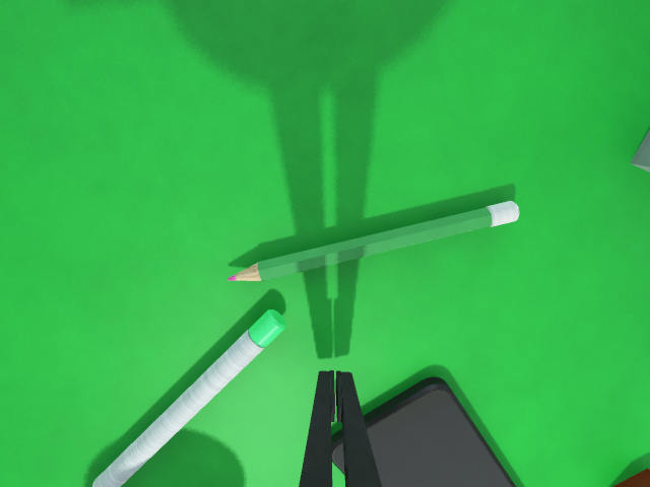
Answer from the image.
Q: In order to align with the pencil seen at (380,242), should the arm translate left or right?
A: right
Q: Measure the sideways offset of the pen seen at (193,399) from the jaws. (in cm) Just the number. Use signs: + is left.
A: 6
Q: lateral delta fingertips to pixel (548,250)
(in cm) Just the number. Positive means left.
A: -10
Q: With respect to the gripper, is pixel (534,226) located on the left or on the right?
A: right
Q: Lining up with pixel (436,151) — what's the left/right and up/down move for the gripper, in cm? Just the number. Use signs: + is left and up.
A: [-4, 10]
